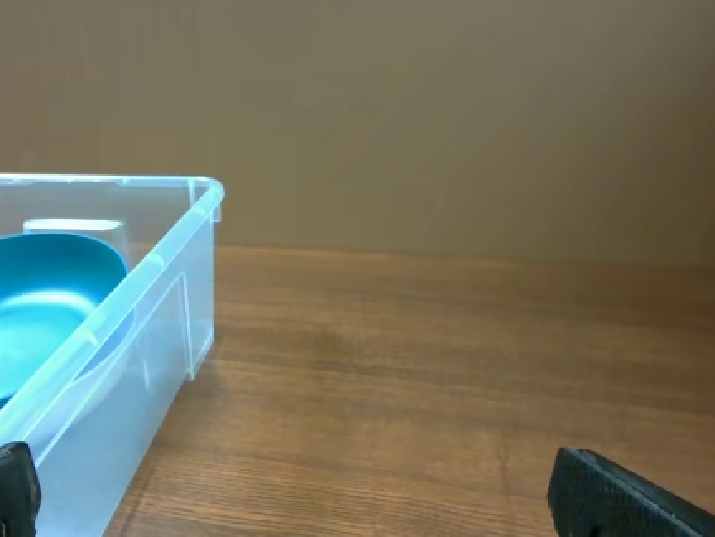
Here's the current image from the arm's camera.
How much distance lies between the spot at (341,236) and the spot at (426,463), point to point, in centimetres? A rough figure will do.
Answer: 33 centimetres
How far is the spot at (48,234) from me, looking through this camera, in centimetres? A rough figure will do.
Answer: 41 centimetres
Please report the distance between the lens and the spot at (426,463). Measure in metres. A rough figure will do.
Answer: 0.34 metres
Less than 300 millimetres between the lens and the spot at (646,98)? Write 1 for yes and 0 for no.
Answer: 0
